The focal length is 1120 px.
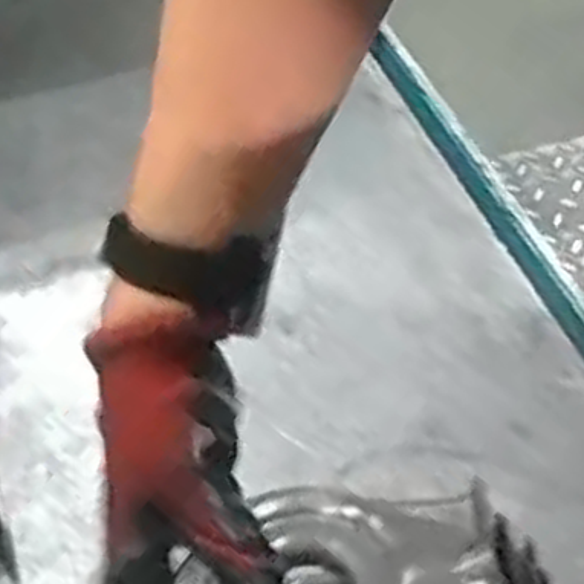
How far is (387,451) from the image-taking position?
0.620 m

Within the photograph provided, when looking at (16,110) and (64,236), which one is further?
(16,110)

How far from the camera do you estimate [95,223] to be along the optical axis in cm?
73.7

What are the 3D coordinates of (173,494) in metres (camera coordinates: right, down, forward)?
(-0.044, 0.075, 0.413)

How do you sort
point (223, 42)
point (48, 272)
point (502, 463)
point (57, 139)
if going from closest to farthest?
point (223, 42) → point (502, 463) → point (48, 272) → point (57, 139)

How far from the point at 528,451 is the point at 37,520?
10.56 inches

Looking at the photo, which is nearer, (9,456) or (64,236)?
(9,456)

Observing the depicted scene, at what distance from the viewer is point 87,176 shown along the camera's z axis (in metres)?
0.768

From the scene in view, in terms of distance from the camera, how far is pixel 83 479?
24.08 inches

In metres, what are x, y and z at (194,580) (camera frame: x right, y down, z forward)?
(-0.038, 0.112, 0.434)

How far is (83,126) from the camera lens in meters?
0.810

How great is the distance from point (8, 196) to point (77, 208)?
0.181 ft

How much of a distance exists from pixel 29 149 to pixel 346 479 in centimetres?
35.3

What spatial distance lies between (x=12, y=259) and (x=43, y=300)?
44 millimetres

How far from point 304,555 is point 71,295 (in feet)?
0.982

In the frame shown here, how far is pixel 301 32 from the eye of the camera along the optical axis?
410 mm

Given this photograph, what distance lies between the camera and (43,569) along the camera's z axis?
22.87 inches

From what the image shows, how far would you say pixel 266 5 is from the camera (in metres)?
0.405

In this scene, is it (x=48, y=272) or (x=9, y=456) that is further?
(x=48, y=272)

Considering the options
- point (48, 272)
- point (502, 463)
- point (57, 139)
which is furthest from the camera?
point (57, 139)

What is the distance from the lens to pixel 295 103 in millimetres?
419

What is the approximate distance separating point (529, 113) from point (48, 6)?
1942 mm

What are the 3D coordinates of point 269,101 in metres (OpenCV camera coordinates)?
(-0.009, -0.071, 0.417)
